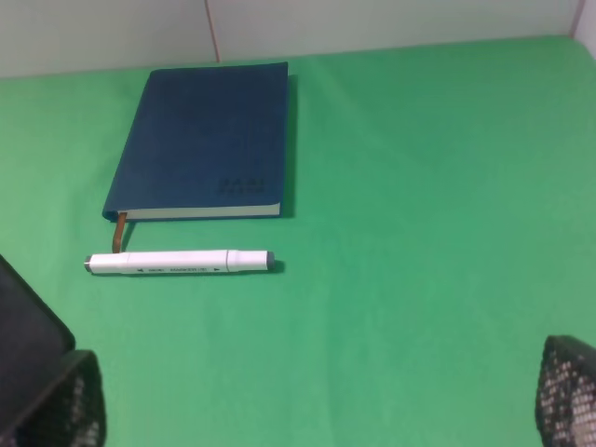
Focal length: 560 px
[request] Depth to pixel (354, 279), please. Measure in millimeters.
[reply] Around 442 millimeters.
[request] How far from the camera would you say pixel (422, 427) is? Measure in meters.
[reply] Approximately 0.360 meters.
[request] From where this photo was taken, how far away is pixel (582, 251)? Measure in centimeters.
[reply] It's roughly 44.4 centimeters from the lens.
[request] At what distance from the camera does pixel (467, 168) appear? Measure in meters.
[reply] It's 0.518 meters away.
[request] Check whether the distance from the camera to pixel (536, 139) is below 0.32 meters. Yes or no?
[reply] no
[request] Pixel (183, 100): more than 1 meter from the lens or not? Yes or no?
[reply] no
